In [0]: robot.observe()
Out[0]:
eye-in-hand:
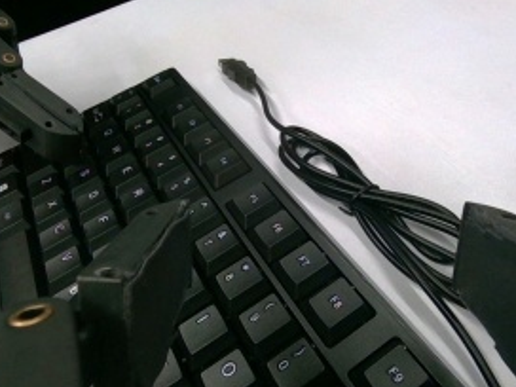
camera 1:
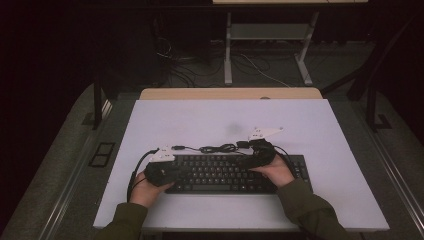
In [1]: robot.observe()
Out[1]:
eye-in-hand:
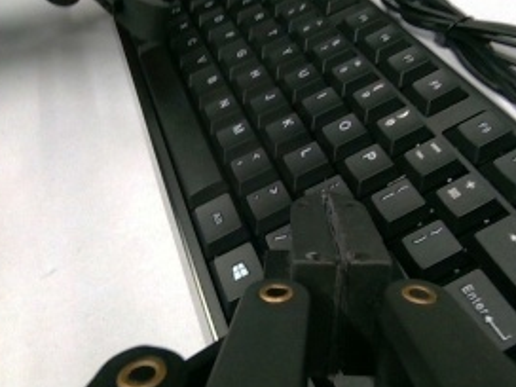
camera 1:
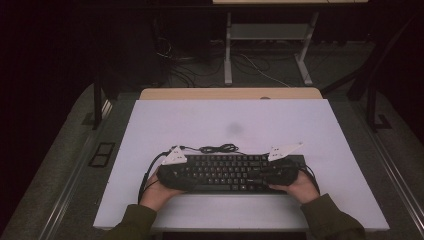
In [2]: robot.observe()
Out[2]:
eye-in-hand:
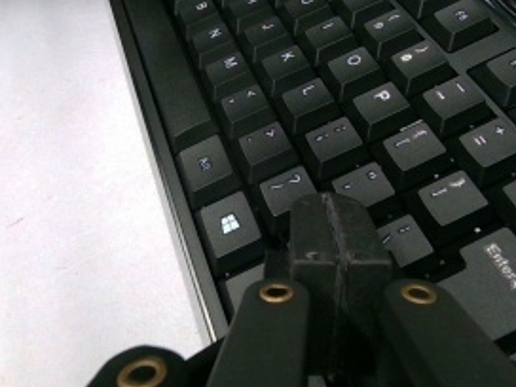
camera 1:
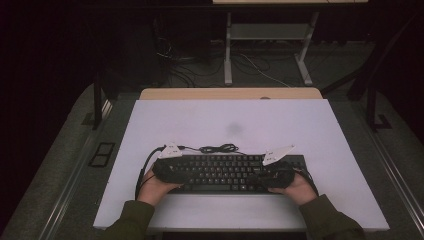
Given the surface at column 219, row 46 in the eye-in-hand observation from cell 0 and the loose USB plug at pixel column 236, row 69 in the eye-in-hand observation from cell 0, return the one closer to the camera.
The loose USB plug at pixel column 236, row 69 in the eye-in-hand observation from cell 0.
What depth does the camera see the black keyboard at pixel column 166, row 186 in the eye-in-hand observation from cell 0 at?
Around 18.8 cm.
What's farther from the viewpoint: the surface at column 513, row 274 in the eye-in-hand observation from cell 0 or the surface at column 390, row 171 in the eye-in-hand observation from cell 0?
The surface at column 390, row 171 in the eye-in-hand observation from cell 0, by depth.
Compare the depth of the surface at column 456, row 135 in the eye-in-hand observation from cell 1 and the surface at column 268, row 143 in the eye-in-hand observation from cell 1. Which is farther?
the surface at column 268, row 143 in the eye-in-hand observation from cell 1
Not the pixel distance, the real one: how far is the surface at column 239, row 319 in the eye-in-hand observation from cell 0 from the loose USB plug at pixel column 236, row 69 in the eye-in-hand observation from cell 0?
roughly 17.8 cm
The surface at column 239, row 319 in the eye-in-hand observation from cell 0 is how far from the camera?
13.8 cm from the camera.
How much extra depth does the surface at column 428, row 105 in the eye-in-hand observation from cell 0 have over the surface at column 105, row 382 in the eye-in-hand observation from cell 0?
That's about 15.1 cm.
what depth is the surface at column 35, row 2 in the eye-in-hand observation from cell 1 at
Maybe 34.1 cm.
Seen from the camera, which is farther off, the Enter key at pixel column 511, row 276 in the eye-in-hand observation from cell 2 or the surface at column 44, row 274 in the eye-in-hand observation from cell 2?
The surface at column 44, row 274 in the eye-in-hand observation from cell 2 is deeper.
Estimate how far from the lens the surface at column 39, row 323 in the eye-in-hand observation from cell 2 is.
I'd estimate 13.8 cm.
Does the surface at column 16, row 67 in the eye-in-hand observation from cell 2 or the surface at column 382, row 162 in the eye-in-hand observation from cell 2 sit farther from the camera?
The farther one is the surface at column 16, row 67 in the eye-in-hand observation from cell 2.
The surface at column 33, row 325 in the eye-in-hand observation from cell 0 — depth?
6.4 cm or so.
